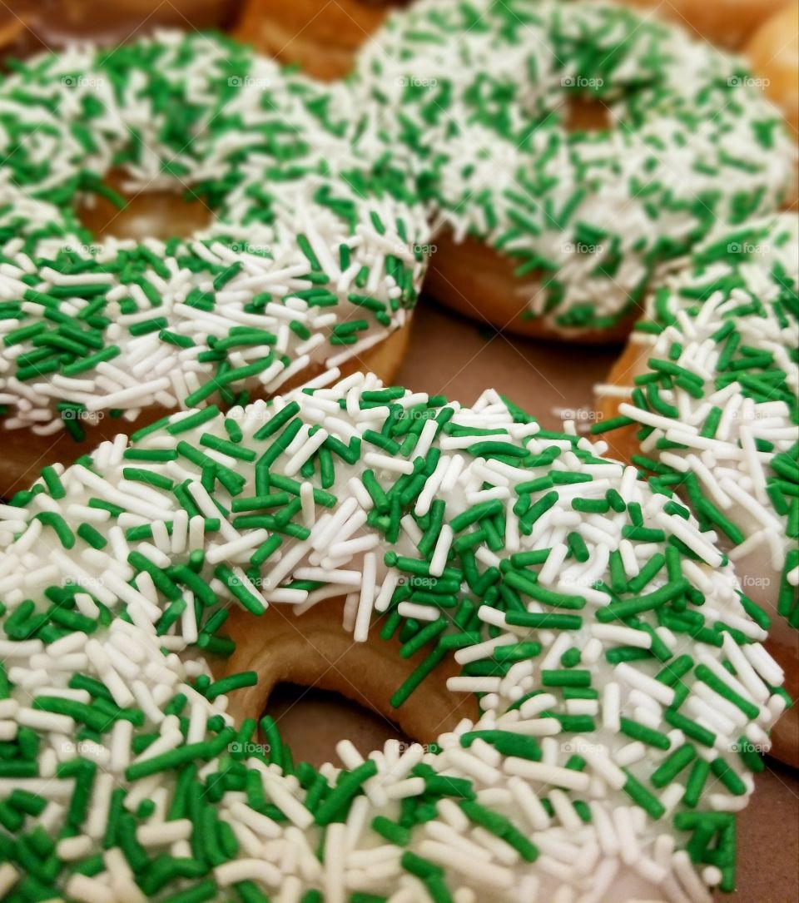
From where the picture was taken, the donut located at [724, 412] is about 16.2 centimeters away.
